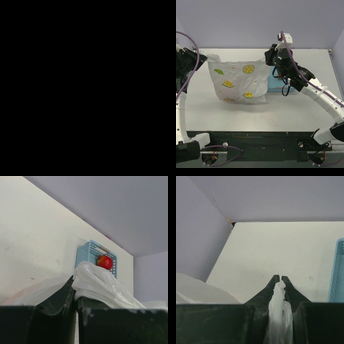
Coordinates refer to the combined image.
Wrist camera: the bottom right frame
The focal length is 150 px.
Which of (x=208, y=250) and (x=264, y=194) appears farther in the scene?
(x=208, y=250)

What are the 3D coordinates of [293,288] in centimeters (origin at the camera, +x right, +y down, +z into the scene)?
(2.3, 2.0, 10.5)

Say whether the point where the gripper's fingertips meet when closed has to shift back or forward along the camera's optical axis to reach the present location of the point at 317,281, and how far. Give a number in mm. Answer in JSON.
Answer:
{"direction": "forward", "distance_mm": 352}

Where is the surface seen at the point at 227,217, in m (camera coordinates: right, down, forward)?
(-0.178, -0.240, 0.897)

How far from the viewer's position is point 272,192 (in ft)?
1.97

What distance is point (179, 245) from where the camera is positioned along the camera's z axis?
2.318 feet

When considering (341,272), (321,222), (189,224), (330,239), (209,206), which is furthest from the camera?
(209,206)

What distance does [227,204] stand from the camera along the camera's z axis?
785mm

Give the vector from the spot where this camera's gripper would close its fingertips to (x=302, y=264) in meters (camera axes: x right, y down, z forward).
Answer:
(0.140, -0.001, 0.413)

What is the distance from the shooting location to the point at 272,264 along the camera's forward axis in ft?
2.05

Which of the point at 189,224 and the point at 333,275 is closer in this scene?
the point at 333,275

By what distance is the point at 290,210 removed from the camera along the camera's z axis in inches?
25.52

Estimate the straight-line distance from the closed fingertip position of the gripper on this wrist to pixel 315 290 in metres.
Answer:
0.39

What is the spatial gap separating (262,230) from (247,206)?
0.436 feet

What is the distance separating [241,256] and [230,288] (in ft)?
0.51

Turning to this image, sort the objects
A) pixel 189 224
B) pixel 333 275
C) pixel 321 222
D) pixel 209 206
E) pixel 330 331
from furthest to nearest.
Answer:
pixel 209 206, pixel 189 224, pixel 321 222, pixel 333 275, pixel 330 331

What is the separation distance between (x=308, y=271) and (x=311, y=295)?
0.09m

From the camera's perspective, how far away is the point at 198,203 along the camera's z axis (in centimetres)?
76.0

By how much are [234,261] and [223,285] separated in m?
0.12

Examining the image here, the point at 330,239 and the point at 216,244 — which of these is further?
the point at 216,244

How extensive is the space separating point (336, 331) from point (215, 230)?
877mm

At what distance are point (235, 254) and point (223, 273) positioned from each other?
0.11 meters

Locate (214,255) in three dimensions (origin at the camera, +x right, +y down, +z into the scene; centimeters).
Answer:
(-23.9, -2.6, 86.2)

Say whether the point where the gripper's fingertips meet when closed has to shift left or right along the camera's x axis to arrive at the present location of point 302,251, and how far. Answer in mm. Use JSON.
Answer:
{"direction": "right", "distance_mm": 149}

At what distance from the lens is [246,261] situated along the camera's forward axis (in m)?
0.70

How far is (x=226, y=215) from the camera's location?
879mm

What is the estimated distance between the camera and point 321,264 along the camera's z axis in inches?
20.62
